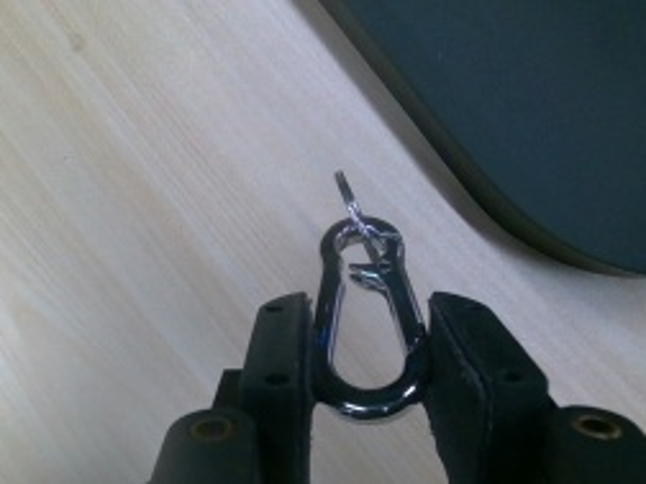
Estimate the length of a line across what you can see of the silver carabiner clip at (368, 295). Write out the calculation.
Actual span ~ 1.9 cm
Edge pixels: (319, 295), (411, 295)
Span in the image = 411 - 319 = 92 px
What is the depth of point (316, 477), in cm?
19.9
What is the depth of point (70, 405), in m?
0.205
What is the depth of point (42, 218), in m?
0.203
